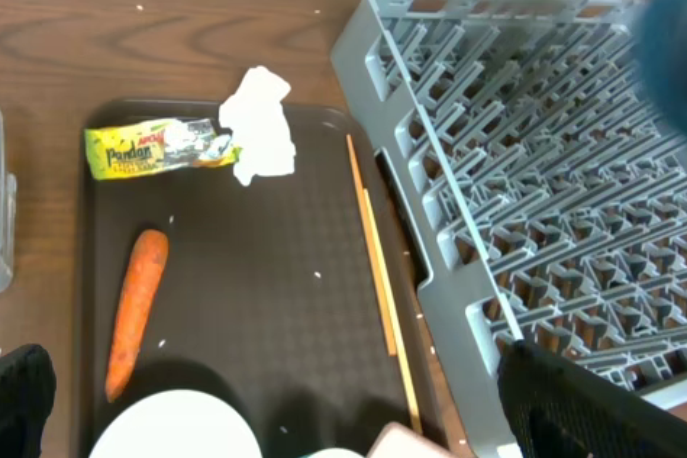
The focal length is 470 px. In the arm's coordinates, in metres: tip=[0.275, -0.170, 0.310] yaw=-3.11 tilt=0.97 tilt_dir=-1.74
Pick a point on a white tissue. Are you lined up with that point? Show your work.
White tissue: pixel (252, 110)
Spot straight below the gripper: (161, 424)
Gap right in the picture ≈ 0.057 m
Gap up in the picture ≈ 0.296 m
Picture right, in the arm's axes = (cos(yaw), sin(yaw)) = (cos(-3.11), sin(-3.11)) = (-1.000, -0.032)
Picture up, in the arm's axes = (-sin(yaw), cos(yaw)) = (0.032, -1.000)
Move = gap right · picture right + gap up · picture up = 0.057 · (-1.000, -0.032) + 0.296 · (0.032, -1.000) = (-0.048, -0.298) m
Target = tip + move = (0.275, -0.170) + (-0.048, -0.298) = (0.227, -0.468) m
Length of the move = √((-0.048)² + (-0.298)²) = 0.302 m
Lined up (within 0.02 m)? 0.302 ≥ 0.02, so no
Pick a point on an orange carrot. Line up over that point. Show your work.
Orange carrot: pixel (150, 251)
Spot straight below the gripper: (161, 424)
Gap right in the picture ≈ -0.025 m
Gap up in the picture ≈ 0.130 m
Picture right, in the arm's axes = (cos(yaw), sin(yaw)) = (cos(-3.11), sin(-3.11)) = (-1.000, -0.032)
Picture up, in the arm's axes = (-sin(yaw), cos(yaw)) = (0.032, -1.000)
Move = gap right · picture right + gap up · picture up = -0.025 · (-1.000, -0.032) + 0.130 · (0.032, -1.000) = (0.029, -0.129) m
Target = tip + move = (0.275, -0.170) + (0.029, -0.129) = (0.304, -0.299) m
Length of the move = √(0.029² + (-0.129)²) = 0.132 m
Lined up before the move (within 0.02 m)? 0.132 ≥ 0.02, so no
